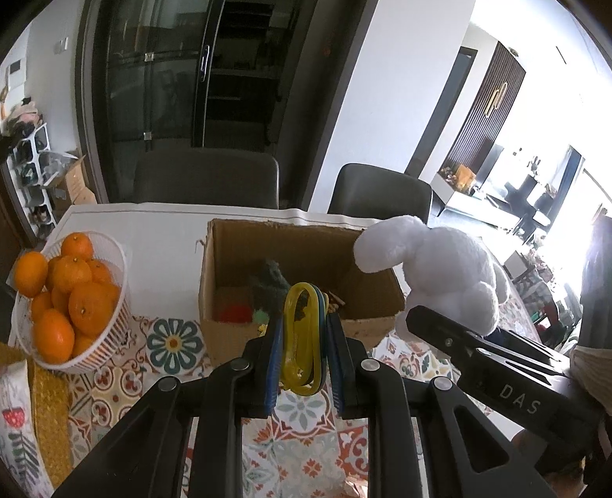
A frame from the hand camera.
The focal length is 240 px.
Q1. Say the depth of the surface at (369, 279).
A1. Approx. 352 mm.

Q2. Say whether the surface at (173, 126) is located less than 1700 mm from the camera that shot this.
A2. Yes.

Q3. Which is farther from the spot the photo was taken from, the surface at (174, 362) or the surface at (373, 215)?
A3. The surface at (373, 215).

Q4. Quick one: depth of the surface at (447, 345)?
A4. Approx. 107 mm.

